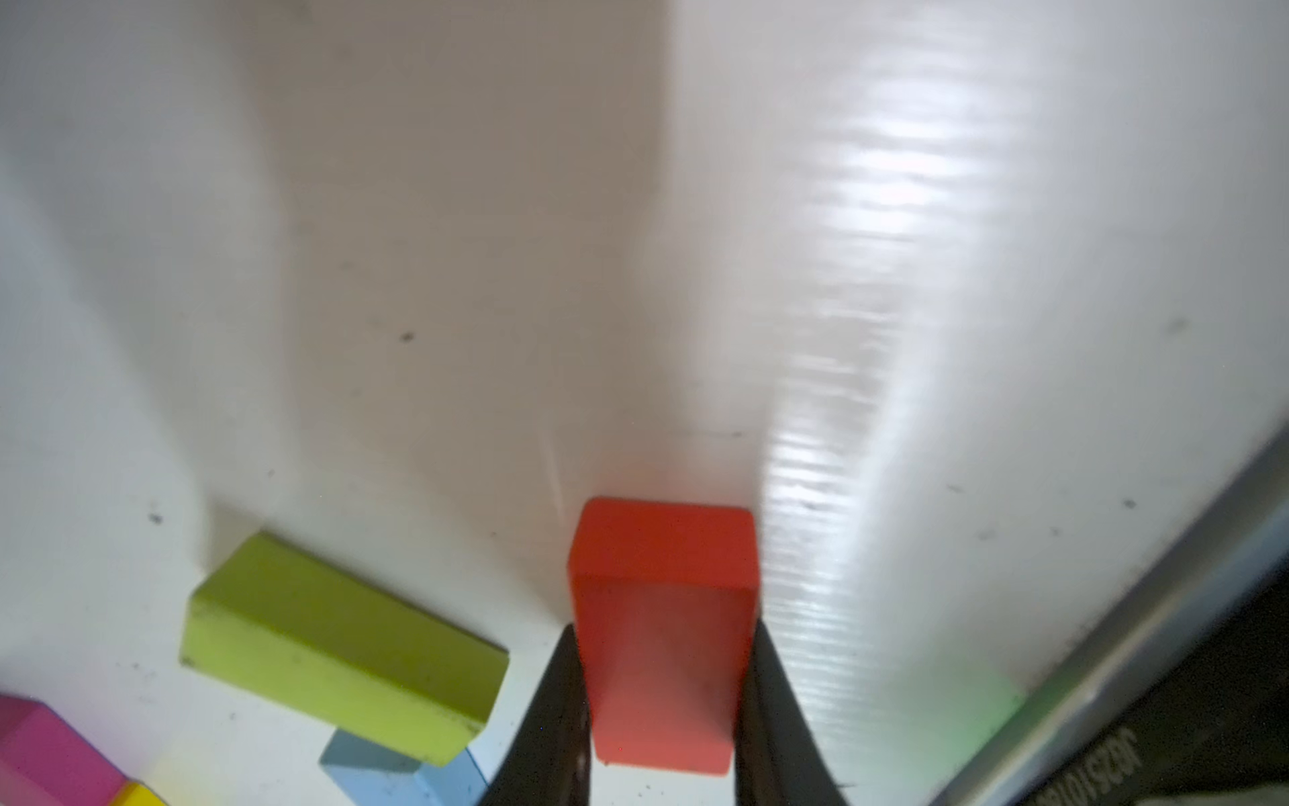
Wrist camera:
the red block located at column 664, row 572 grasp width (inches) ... 1.1
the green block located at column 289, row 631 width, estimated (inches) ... 1.2
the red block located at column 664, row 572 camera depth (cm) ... 7.0
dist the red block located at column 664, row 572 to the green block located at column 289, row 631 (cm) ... 7.9
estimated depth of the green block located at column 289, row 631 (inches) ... 3.5
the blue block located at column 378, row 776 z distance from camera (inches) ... 4.6
